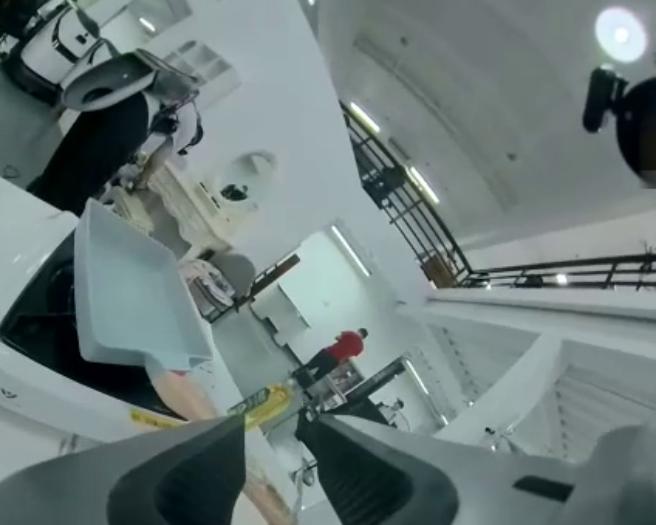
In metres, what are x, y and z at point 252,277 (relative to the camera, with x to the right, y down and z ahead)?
(-0.676, 0.130, 2.041)

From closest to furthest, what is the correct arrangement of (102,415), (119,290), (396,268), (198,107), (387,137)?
(102,415) → (119,290) → (198,107) → (396,268) → (387,137)

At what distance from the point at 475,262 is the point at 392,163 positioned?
146.28 inches

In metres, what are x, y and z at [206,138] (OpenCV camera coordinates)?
(-1.197, -1.351, 2.152)

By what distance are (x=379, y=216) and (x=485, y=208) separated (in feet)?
12.767

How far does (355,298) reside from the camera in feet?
15.707

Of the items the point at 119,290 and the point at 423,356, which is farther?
the point at 423,356

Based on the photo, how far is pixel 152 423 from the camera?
0.147 metres

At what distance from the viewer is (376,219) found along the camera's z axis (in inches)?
162.91

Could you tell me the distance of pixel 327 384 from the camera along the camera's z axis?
4213mm

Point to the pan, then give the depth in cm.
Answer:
[135, 293], 21.9 cm

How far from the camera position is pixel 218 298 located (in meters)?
1.614

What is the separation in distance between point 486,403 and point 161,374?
6.489 ft

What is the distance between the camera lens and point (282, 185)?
223.0 cm

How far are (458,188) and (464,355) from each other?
4.656 m

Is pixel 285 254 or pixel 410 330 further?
pixel 410 330

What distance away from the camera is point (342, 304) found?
472.4cm

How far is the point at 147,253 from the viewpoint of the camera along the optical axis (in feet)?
0.900
